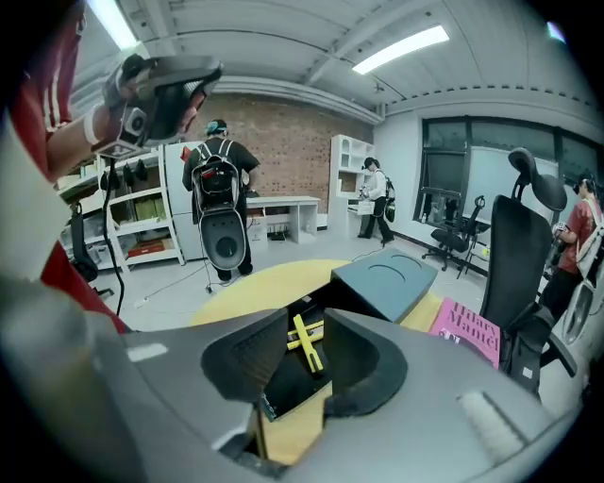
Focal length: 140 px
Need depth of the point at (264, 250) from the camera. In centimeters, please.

~211.3 cm

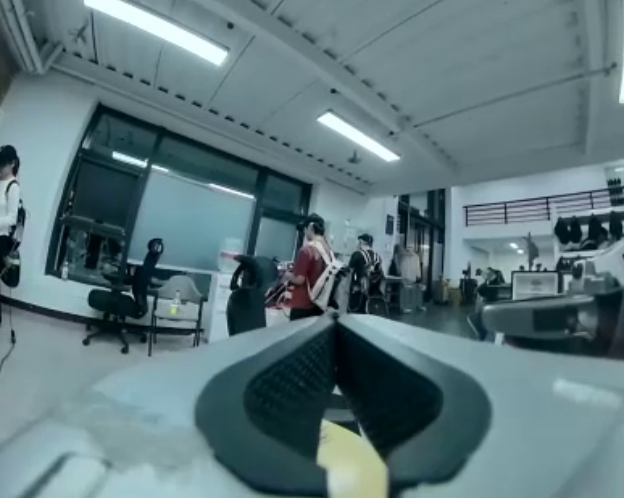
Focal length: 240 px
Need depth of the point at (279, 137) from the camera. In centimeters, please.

~330.3 cm

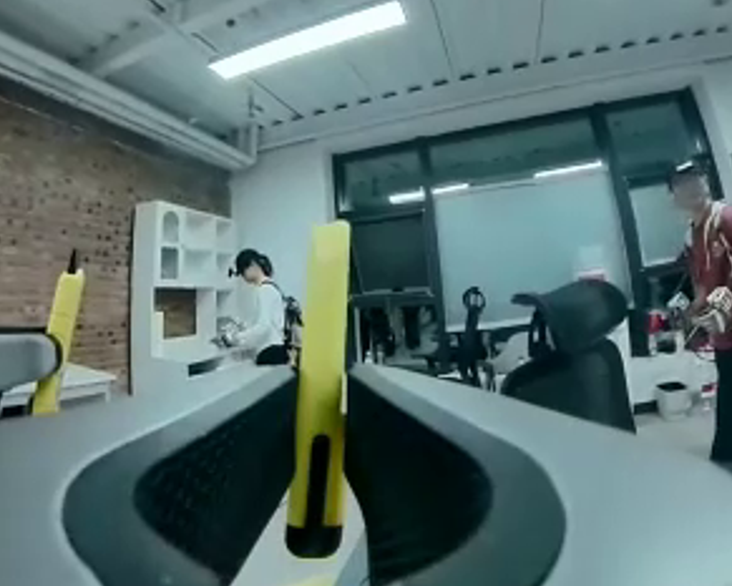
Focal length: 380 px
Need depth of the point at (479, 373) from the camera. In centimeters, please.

~295.2 cm

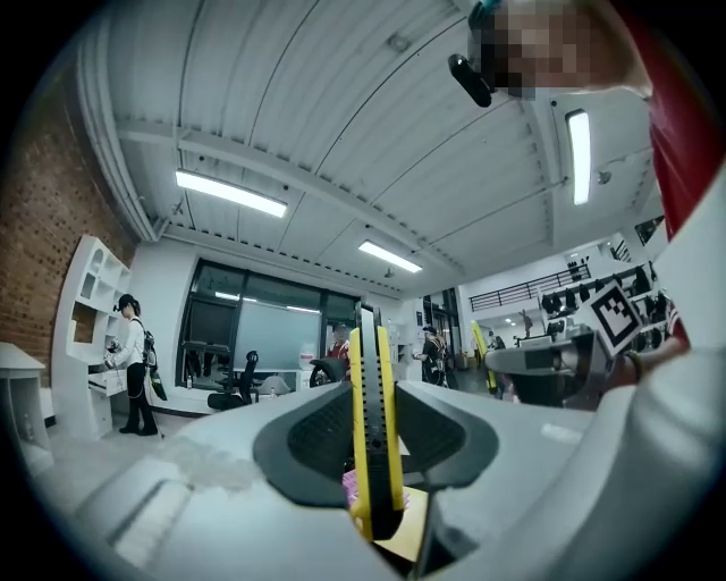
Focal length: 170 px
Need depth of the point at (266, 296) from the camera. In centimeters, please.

~302.0 cm

